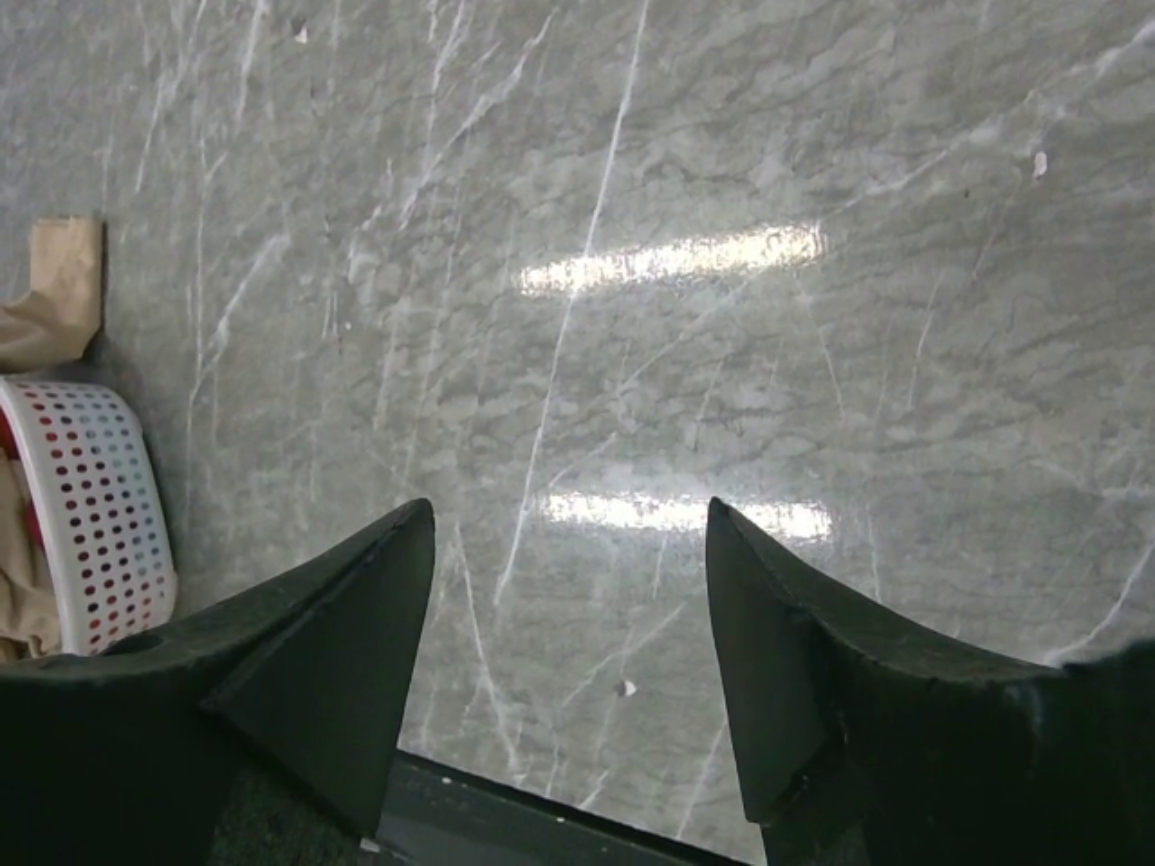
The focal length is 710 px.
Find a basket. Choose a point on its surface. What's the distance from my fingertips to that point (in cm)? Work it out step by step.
Where the fingertips would meet: pixel (566, 517), depth ≈ 14.9 cm
Basket: pixel (78, 437), depth ≈ 47.4 cm
Ahead = object depth - fingertip depth = 47.4 - 14.9 = 32.5 cm
Right of the fingertips ≈ -34.1 cm
Down from the fingertips ≈ -1.3 cm
Distance = sqrt(ahead^2 + right^2 + down^2) = sqrt(32.5^2 + (-34.1)^2 + (-1.3)^2) = 47.1 cm
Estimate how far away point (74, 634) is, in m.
0.450
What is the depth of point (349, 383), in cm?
40.3
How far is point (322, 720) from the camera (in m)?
0.089
